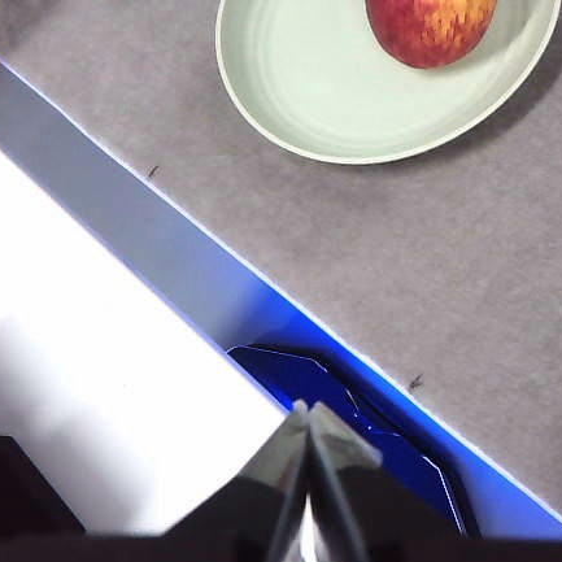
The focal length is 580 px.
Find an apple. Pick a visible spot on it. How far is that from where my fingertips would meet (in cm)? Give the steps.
Where the fingertips would meet: pixel (309, 422), depth ≈ 13.4 cm
Apple: pixel (430, 26), depth ≈ 29.7 cm
Ahead = object depth - fingertip depth = 29.7 - 13.4 = 16.3 cm
Right of the fingertips ≈ 6.1 cm
Down from the fingertips ≈ -16.9 cm
Straight-line distance = sqrt(ahead^2 + right^2 + down^2) = sqrt(16.3^2 + 6.1^2 + (-16.9)^2) = 24.3 cm
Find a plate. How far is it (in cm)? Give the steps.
Position in the image: (326, 78)
Edge pixels: (223, 82), (522, 82)
Size in the image = 522 - 223 = 299 px
Physical size ≈ 17.3 cm
Depth = focal length * physical size / size in the image = 580 * 17.3 / 299 = 33.6 cm
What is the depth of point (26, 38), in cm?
44.5
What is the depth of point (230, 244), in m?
0.361
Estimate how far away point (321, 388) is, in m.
1.019
